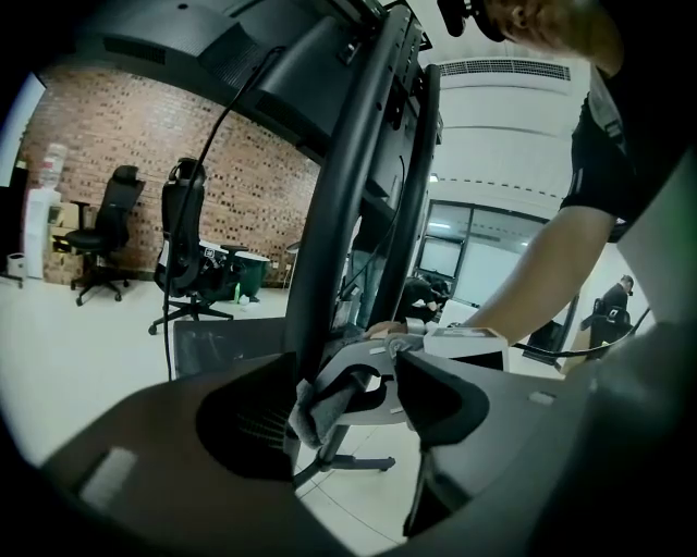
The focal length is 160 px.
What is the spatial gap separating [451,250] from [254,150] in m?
4.100

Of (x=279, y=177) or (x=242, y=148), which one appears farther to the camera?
(x=279, y=177)

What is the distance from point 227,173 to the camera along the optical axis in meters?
1.692

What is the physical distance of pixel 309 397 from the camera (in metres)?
0.139

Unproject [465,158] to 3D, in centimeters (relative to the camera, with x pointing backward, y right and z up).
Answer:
(-205.7, 197.3, 196.6)

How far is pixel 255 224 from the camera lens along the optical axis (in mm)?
2217

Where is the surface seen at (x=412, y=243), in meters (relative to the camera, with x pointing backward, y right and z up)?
(-0.307, 0.126, 0.063)

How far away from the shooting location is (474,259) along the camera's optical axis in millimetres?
2998

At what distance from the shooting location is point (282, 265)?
2775 millimetres

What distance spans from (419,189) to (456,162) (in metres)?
3.246

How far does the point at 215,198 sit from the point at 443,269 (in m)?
4.309

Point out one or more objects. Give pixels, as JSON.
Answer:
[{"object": "pole", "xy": [346, 207]}]

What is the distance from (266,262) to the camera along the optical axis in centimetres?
210.2

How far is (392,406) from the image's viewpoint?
14.2 centimetres

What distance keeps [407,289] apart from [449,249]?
2.118 metres

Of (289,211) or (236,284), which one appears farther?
(289,211)

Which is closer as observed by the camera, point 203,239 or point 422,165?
point 422,165

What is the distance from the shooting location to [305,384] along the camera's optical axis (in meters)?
0.145
